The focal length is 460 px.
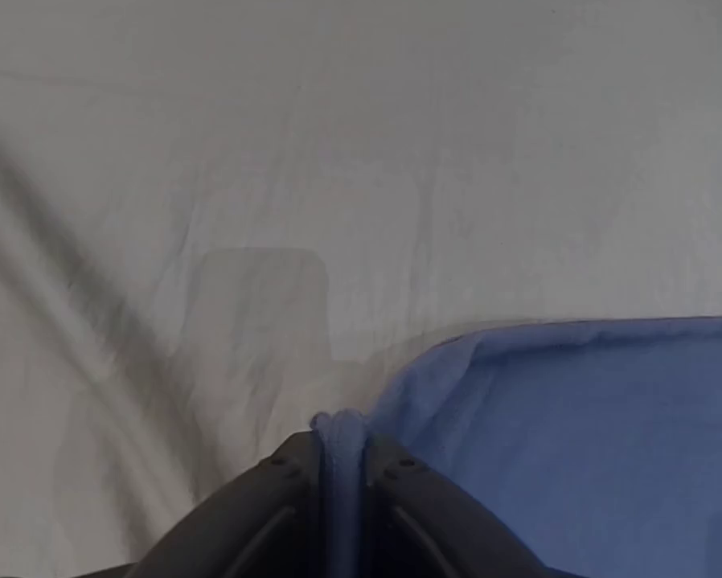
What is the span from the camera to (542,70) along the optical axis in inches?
9.74

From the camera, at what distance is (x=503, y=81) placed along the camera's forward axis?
0.774ft

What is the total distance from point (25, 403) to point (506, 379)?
18.4cm

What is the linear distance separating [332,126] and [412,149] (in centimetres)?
3.9

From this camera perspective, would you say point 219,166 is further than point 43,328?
Yes

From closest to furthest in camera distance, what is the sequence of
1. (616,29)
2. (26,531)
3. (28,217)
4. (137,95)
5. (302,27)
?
(26,531) → (28,217) → (137,95) → (302,27) → (616,29)

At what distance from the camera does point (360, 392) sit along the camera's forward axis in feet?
0.539

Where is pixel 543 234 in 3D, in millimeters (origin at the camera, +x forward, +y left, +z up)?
(203, -86, 24)

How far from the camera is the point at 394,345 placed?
172mm

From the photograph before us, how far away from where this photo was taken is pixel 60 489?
0.428ft

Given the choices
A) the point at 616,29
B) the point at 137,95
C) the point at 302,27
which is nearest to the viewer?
the point at 137,95

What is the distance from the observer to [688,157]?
0.822 ft

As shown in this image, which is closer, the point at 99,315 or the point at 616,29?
the point at 99,315

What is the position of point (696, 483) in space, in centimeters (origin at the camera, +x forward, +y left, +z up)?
(17.2, -16.2, -9.8)

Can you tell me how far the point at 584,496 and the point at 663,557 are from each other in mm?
63

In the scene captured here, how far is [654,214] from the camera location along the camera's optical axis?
224 mm

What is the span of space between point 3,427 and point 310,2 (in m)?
0.265

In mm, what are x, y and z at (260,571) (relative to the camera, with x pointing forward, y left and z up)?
(70, 17, -50)

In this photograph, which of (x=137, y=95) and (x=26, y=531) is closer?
(x=26, y=531)

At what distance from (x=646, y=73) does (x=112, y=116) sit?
0.356 metres

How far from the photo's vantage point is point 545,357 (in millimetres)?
178

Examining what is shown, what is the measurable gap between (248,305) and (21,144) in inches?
5.47

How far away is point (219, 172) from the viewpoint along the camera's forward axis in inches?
7.22
